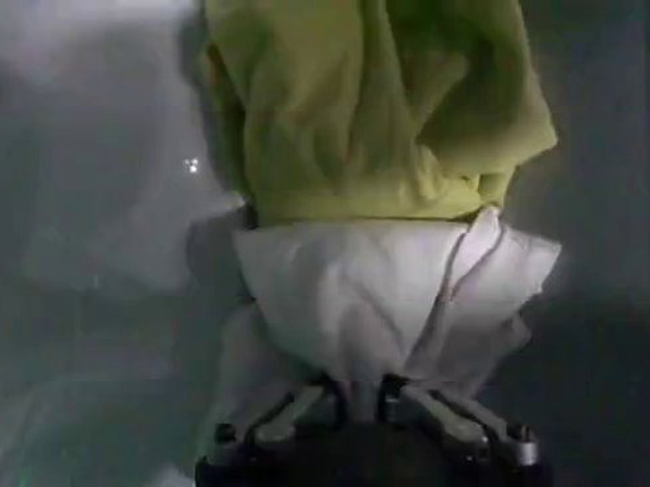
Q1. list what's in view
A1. yellow-green fabric, white fabric, gripper, grey surface

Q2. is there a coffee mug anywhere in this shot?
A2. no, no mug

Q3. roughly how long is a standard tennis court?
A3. A standard tennis court is about 23.77 metres (78 feet) long.

Q4. Say the depth of the white cloth at (x=388, y=298). Use millimeters. A rough figure will do. Use a full sentence.
A4. Along the camera's viewing axis, the white cloth at (x=388, y=298) is 145 mm out.

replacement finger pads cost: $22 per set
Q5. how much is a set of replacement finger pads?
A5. A set of replacement finger pads costs $22.

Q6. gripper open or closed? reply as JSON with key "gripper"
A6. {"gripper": "closed"}

